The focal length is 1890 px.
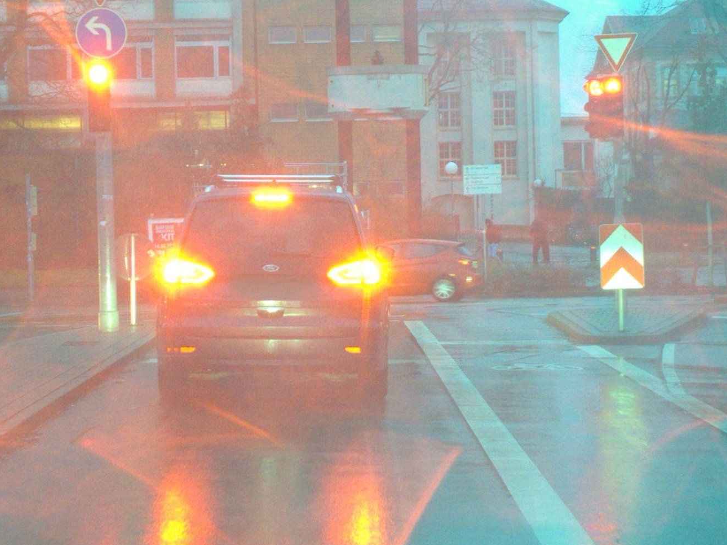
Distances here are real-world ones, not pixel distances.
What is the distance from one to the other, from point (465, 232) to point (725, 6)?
156 inches

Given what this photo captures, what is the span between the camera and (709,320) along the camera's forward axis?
22.0m

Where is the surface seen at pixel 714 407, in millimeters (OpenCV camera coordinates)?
(4070, 1557, 21972)

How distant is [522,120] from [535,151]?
0.40 metres

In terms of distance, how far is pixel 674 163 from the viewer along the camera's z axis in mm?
22032

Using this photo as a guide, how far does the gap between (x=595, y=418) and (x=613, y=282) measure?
1.60 meters

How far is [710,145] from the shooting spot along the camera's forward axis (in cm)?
2197

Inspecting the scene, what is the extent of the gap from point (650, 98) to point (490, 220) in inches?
160

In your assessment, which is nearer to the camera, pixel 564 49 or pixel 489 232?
pixel 489 232

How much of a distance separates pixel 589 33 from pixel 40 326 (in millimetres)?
7288

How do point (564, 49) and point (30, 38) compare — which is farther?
point (564, 49)

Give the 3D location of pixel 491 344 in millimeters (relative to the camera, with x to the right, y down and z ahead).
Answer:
(1499, 833, 22300)

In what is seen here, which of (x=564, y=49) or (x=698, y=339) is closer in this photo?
(x=698, y=339)

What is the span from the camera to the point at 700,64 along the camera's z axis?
21906mm

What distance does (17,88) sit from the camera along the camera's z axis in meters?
22.1

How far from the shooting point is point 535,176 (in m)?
22.3

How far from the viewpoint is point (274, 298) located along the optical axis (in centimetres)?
1444

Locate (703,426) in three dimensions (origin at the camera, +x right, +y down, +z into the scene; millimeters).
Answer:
(3943, 1773, 22008)

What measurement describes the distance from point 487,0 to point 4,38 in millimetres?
6675

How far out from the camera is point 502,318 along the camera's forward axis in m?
22.3

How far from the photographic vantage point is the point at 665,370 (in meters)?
22.0
